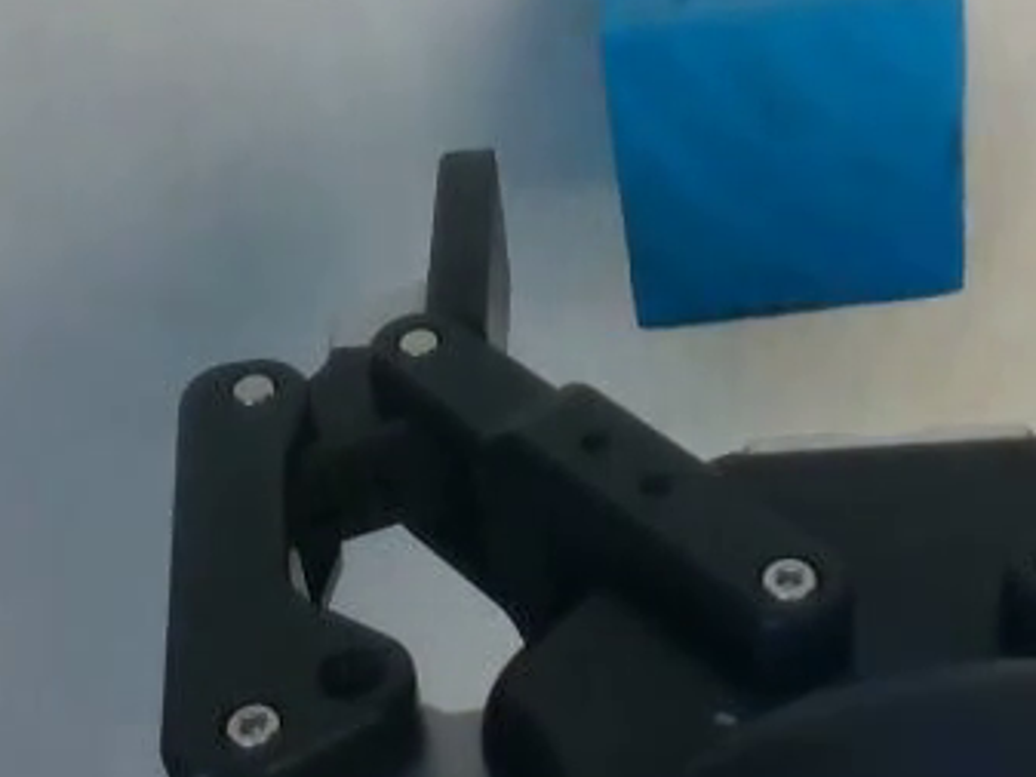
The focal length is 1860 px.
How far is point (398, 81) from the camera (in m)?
0.315
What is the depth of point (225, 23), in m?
0.309
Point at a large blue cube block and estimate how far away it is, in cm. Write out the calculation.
Pixel: (779, 13)
Edge pixels: (611, 113), (962, 73)
Apparent span = √((962 − 611)² + (113 − 73)²) = 353 px
Actual span ≈ 4.9 cm
Distance = focal length × actual span ÷ apparent span = 1860 × 4.9 ÷ 353 = 25.8 cm
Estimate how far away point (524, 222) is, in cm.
33.1
